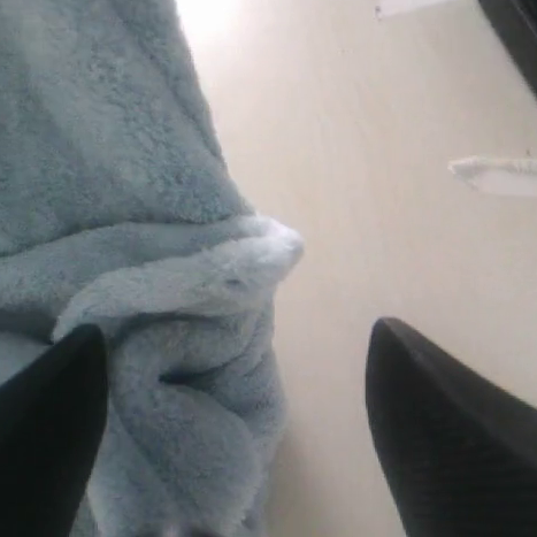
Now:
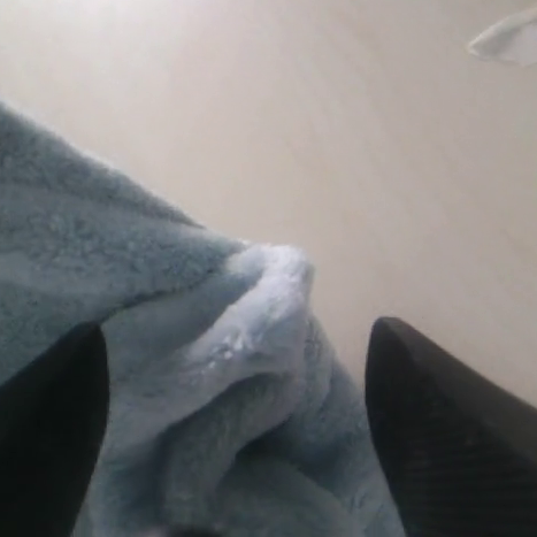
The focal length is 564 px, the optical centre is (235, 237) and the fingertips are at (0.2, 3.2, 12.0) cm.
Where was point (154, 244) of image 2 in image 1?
[203, 167]
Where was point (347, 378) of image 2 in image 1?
[274, 359]
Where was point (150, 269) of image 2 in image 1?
[188, 185]
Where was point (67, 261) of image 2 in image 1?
[144, 139]
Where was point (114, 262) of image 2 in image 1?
[171, 162]
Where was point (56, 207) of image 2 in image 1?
[161, 95]
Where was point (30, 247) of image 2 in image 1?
[129, 111]
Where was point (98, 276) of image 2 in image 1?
[155, 165]
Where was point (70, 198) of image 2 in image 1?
[171, 96]
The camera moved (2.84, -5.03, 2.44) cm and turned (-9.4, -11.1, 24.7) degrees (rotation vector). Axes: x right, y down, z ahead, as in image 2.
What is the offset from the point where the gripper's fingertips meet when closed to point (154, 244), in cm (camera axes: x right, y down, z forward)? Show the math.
Match in image 1: (203, 167)
Lens distortion: small
With the camera's turn undone = (203, 167) rotated by (9.4, 11.1, -24.7) degrees = (263, 70)
Disparity in y = 70 − 244 = -174 px
Pixels from centre = 70 − 237 = -167 px
Depth = (focal length × move down − pixels from centre × move ahead) ÷ disparity = (564 × (-5.03) − (-167) × 2.44) ÷ (-174) = (-2836.92 − (-407.48)) ÷ (-174) = -2429.44 ÷ (-174) = 14.0 cm
Right of the camera = (x − centre x) × depth ÷ focal length = (154 − 235) × 14.0 ÷ 564 = -2.0 cm
Down from the camera = (y − centre y) × depth ÷ focal length = (244 − 237) × 14.0 ÷ 564 = 0.2 cm
From the fingertips = (right, down, depth) − fingertips = (-2.0, 0.2, 14.0) − (0.2, 3.2, 12.0) = (-2.2, -3.0, 2.0) cm
Between the fingers? no
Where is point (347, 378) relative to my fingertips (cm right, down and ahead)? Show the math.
Match in image 1: (274, 359)
Lens distortion: small
With the camera's turn undone = (274, 359) rotated by (9.4, 11.1, -24.7) degrees = (411, 219)
Disparity in y = 219 − 378 = -159 px
Pixels from centre = 219 − 237 = -18 px
Depth = (focal length × move down − pixels from centre × move ahead) ÷ disparity = (564 × (-5.03) − (-18) × 2.44) ÷ (-159) = (-2836.92 − (-43.92)) ÷ (-159) = -2793 ÷ (-159) = 17.6 cm
Right of the camera = (x − centre x) × depth ÷ focal length = (347 − 235) × 17.6 ÷ 564 = 3.5 cm
Down from the camera = (y − centre y) × depth ÷ focal length = (378 − 237) × 17.6 ÷ 564 = 4.4 cm
From the fingertips = (right, down, depth) − fingertips = (3.5, 4.4, 17.6) − (0.2, 3.2, 12.0) = (3.3, 1.2, 5.6) cm
Between the fingers? no
